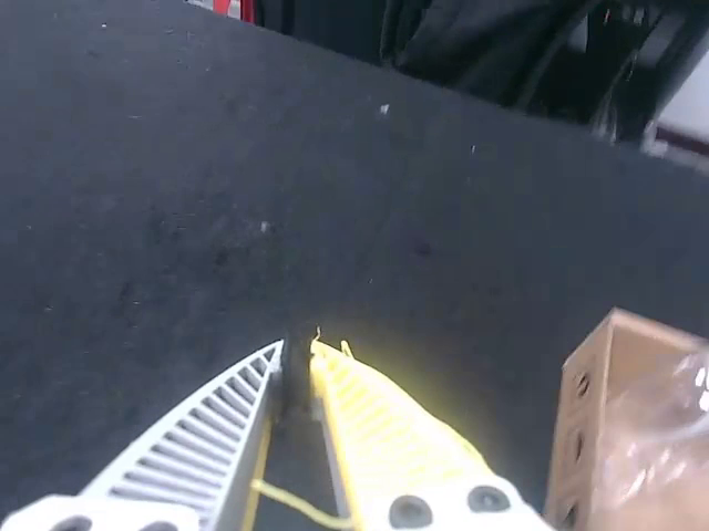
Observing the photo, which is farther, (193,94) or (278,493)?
(193,94)

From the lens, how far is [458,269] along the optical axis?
11.51 inches

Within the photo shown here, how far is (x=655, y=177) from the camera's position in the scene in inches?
14.15

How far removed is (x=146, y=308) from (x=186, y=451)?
0.633 ft

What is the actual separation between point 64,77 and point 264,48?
15.5 centimetres

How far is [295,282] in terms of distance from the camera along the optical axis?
278 mm

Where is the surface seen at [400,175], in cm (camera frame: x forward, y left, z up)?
(34.0, -4.0, 5.5)

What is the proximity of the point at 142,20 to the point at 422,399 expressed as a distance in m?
0.387

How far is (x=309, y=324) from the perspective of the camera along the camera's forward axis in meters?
0.264

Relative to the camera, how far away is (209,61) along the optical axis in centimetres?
40.1

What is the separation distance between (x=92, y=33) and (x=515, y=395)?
418 mm

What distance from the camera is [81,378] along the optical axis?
0.242 m

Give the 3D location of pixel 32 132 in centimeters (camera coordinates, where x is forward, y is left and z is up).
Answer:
(34.5, 21.1, 8.5)

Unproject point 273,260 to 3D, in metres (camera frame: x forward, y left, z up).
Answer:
(0.287, 0.039, -0.002)

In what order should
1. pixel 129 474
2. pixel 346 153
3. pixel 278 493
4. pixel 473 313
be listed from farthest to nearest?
pixel 346 153 → pixel 473 313 → pixel 278 493 → pixel 129 474

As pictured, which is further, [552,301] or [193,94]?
[193,94]

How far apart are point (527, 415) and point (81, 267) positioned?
248 millimetres

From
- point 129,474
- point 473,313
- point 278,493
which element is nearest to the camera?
point 129,474

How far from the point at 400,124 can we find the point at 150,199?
185 millimetres

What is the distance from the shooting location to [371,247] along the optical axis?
0.298 meters

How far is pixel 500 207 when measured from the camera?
32.8 cm

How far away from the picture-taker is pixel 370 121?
37.4 cm

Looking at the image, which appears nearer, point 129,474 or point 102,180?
point 129,474
